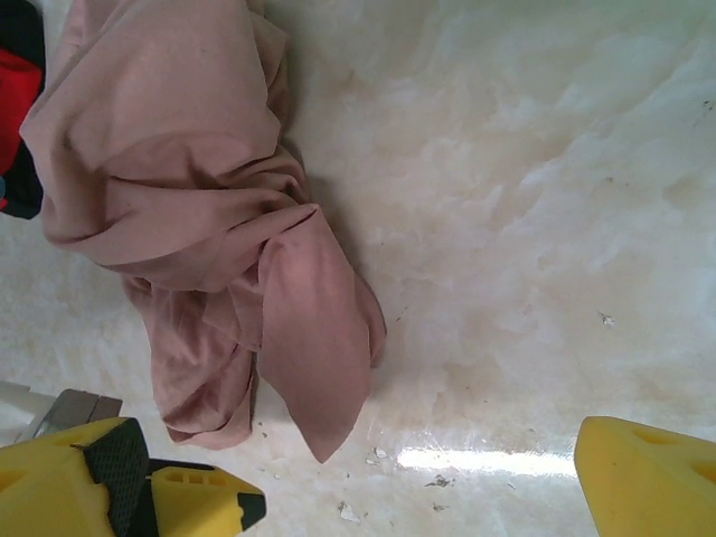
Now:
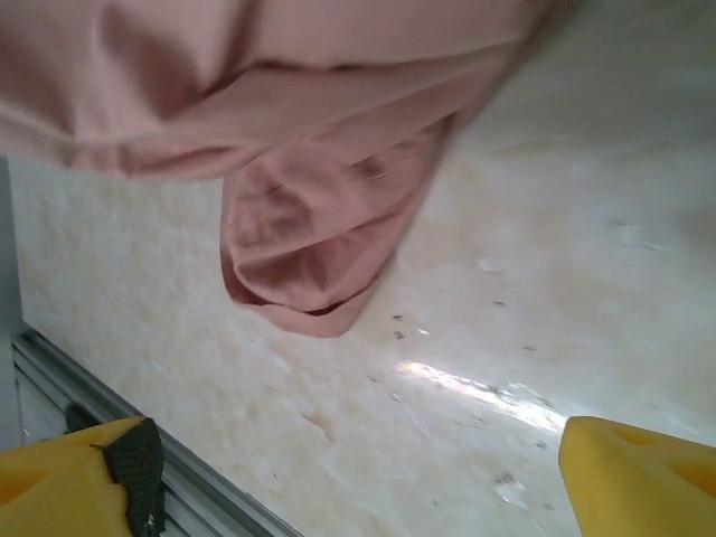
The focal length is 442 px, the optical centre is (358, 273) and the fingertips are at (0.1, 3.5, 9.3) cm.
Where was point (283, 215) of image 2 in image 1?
[178, 375]
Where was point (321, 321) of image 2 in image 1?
[226, 432]
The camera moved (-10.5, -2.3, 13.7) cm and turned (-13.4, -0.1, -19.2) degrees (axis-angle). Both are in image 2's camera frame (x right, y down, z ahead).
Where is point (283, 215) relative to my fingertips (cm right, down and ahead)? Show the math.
Match in image 1: (178, 375)
Lens distortion: small
Without the rotation = (178, 375) rotated by (13.4, 0.1, 19.2) degrees = (175, 208)
Disparity in x = 175 - 283 = -108 px
Pixels from centre = 175 - 358 = -183 px
Depth = (focal length · move right - pixels from centre · move ahead) / disparity = (442 · (-10.5) - (-183) · 13.7) / (-108) = (-4641 - (-2507.1)) / (-108) = -2133.9 / (-108) = 19.8 cm
Right of the camera = (x - centre x) · depth / focal length = (283 - 358) · 19.8 / 442 = -3.4 cm
Down from the camera = (y - centre y) · depth / focal length = (215 - 273) · 19.8 / 442 = -2.6 cm
From the fingertips = (right, down, depth) - fingertips = (-3.4, -2.6, 19.8) - (0.1, 3.5, 9.3) = (-3.5, -6.1, 10.5) cm
Is that point where the fingertips would close? no
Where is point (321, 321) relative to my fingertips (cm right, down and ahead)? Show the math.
Match in image 1: (226, 432)
Lens distortion: small
Without the rotation = (226, 432) rotated by (13.4, 0.1, 19.2) degrees = (206, 275)
Disparity in x = 206 - 321 = -115 px
Pixels from centre = 206 - 358 = -152 px
Depth = (focal length · move right - pixels from centre · move ahead) / disparity = (442 · (-10.5) - (-152) · 13.7) / (-115) = (-4641 - (-2082.4)) / (-115) = -2558.6 / (-115) = 22.2 cm
Right of the camera = (x - centre x) · depth / focal length = (321 - 358) · 22.2 / 442 = -1.9 cm
Down from the camera = (y - centre y) · depth / focal length = (321 - 273) · 22.2 / 442 = 2.4 cm
From the fingertips = (right, down, depth) - fingertips = (-1.9, 2.4, 22.2) - (0.1, 3.5, 9.3) = (-2.0, -1.1, 12.9) cm
Is that point where the fingertips would close? no
